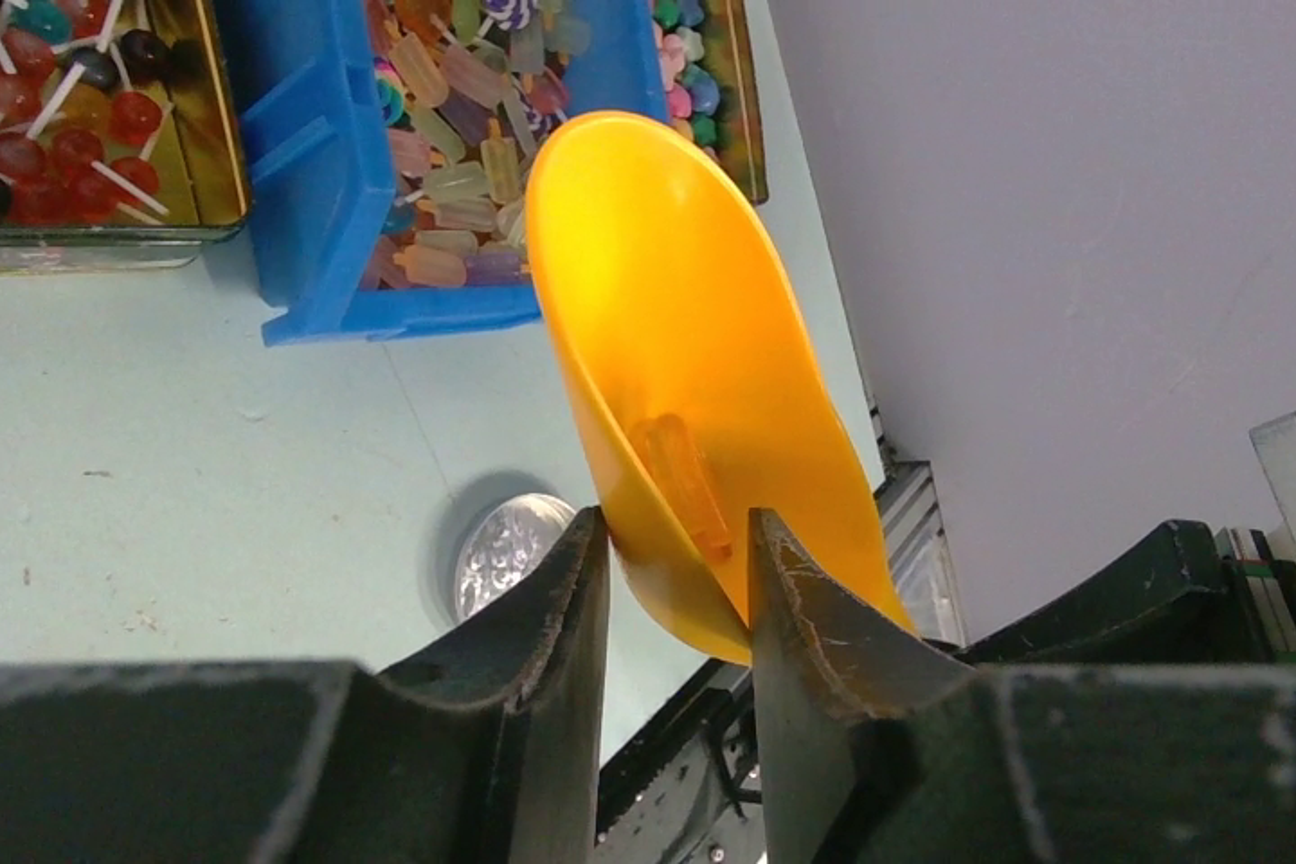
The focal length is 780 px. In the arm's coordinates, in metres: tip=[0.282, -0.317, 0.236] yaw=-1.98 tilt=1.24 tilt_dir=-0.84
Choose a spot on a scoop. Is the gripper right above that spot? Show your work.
Scoop: pixel (710, 427)
Going straight down, the gripper lands at: (226, 541)
Error right in the image ≈ 0.016 m
Error up in the image ≈ 0.022 m
Image right, in the arm's axes = (cos(yaw), sin(yaw)) = (cos(-1.98), sin(-1.98)) = (-0.398, -0.917)
Image up, in the arm's axes = (-sin(yaw), cos(yaw)) = (0.917, -0.398)
Move = error right × image right + error up × image up = 0.016 × (-0.398, -0.917) + 0.022 × (0.917, -0.398) = (0.014, -0.023) m
Target = tip + move = (0.282, -0.317) + (0.014, -0.023) = (0.296, -0.340) m
Distance to move = √(0.014² + (-0.023)²) = 0.027 m
Lined up (within 0.02 m)? 0.027 ≥ 0.02, so no
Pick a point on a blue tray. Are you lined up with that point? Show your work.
Blue tray: pixel (296, 40)
Going straight down, the gripper lands at: (226, 541)
Error right in the image ≈ -0.024 m (measured in the arm's xy plane; from this camera angle, the point appears right of the landing spot)
Error up in the image ≈ 0.158 m
Image right, in the arm's axes = (cos(yaw), sin(yaw)) = (cos(-1.98), sin(-1.98)) = (-0.398, -0.917)
Image up, in the arm's axes = (-sin(yaw), cos(yaw)) = (0.917, -0.398)
Move = error right × image right + error up × image up = -0.024 × (-0.398, -0.917) + 0.158 × (0.917, -0.398) = (0.154, -0.041) m
Target = tip + move = (0.282, -0.317) + (0.154, -0.041) = (0.436, -0.358) m
Distance to move = √(0.154² + (-0.041)²) = 0.159 m
Lined up (within 0.02 m)? 0.159 ≥ 0.02, so no
